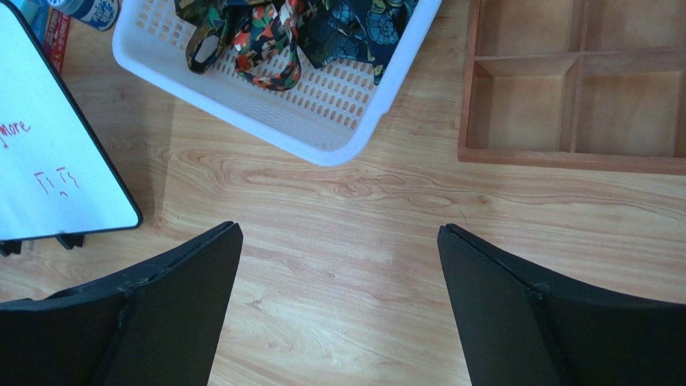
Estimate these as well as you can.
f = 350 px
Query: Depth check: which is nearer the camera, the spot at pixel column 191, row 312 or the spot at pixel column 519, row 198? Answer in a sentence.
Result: The closer one is the spot at pixel column 191, row 312.
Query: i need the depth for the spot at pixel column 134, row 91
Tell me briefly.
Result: Close to 0.535 m.
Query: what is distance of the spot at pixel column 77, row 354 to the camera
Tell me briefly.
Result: About 0.061 m.
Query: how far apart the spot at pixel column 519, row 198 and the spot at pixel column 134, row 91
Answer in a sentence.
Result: They're about 0.558 m apart.
